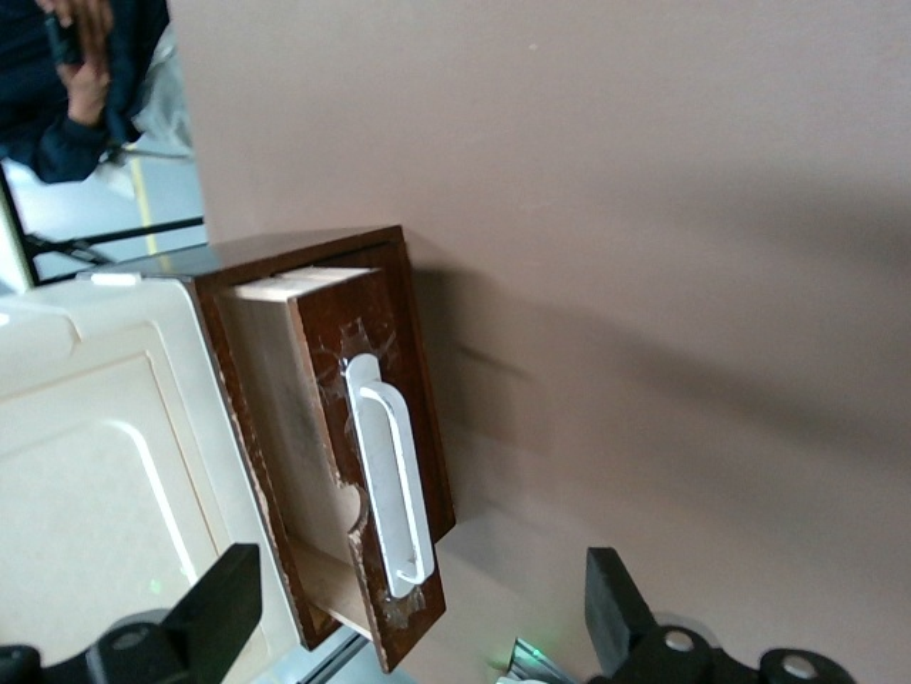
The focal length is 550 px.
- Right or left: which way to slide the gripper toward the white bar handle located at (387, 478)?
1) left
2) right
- 1
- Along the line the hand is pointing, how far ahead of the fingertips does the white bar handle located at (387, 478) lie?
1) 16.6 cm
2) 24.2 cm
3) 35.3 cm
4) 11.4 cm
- 2
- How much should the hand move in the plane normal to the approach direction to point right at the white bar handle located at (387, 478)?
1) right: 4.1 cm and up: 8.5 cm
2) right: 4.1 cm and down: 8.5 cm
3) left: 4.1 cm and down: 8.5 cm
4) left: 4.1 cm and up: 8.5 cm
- 3
